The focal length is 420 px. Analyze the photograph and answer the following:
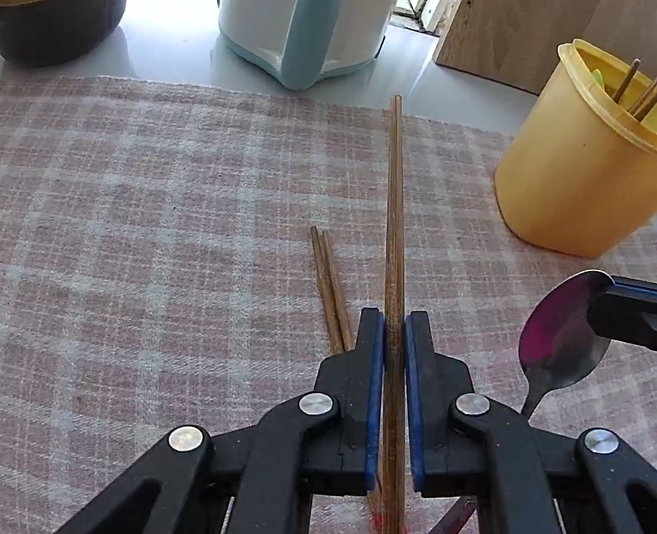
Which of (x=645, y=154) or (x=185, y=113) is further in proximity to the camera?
(x=185, y=113)

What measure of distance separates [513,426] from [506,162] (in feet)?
0.956

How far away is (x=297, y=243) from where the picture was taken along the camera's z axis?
0.261m

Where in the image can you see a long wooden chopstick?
(393, 208)

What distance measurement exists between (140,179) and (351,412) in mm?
232

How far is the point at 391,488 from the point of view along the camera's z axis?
0.363ft

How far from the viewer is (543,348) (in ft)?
0.460

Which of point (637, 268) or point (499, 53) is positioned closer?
point (637, 268)

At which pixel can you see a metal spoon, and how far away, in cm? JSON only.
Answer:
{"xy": [559, 341], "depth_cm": 13.6}

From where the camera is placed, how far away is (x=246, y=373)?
8.40 inches

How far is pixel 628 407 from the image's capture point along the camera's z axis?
245 millimetres

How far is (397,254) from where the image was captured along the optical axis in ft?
0.441

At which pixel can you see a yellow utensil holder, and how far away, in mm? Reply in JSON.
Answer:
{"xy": [600, 154], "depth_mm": 215}

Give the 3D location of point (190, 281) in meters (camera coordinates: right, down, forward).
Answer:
(-0.079, 0.010, 0.231)

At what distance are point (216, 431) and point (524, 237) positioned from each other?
0.261 metres

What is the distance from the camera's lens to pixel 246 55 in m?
0.335

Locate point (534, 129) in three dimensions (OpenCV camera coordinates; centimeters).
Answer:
(15.1, -10.0, 26.9)

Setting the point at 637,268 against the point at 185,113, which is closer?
the point at 185,113

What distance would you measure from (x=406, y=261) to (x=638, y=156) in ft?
0.556

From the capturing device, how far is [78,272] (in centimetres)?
21.5
